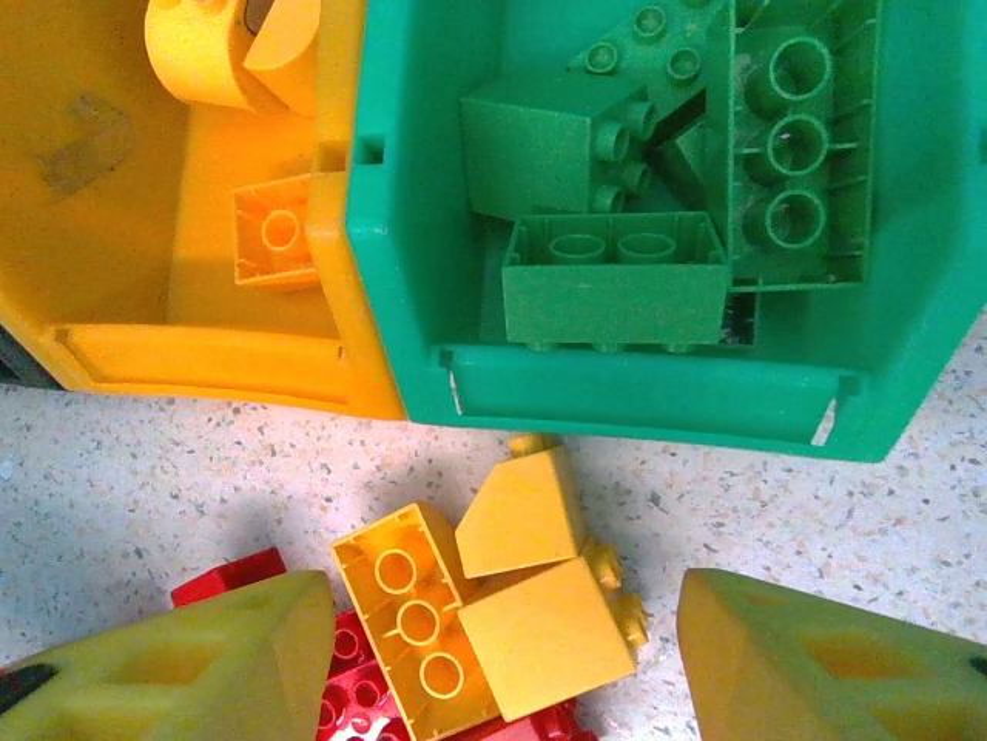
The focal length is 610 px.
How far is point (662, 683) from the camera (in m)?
0.180
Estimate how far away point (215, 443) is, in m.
0.221
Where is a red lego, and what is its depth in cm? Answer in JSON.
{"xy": [266, 564], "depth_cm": 20.1}
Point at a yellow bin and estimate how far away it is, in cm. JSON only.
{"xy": [125, 294], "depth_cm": 20.5}
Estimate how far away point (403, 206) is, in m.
0.126
